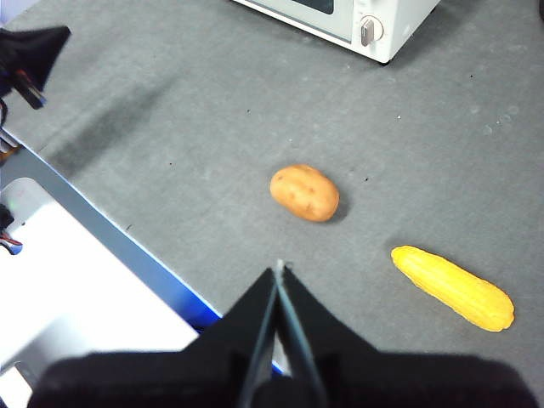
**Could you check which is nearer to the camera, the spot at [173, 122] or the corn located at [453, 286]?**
the corn located at [453, 286]

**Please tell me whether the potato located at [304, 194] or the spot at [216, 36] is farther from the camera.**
the spot at [216, 36]

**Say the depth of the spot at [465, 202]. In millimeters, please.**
485 mm

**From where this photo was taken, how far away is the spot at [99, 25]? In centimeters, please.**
73 cm

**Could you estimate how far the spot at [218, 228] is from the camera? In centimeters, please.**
51 cm

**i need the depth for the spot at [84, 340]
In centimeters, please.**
45 cm

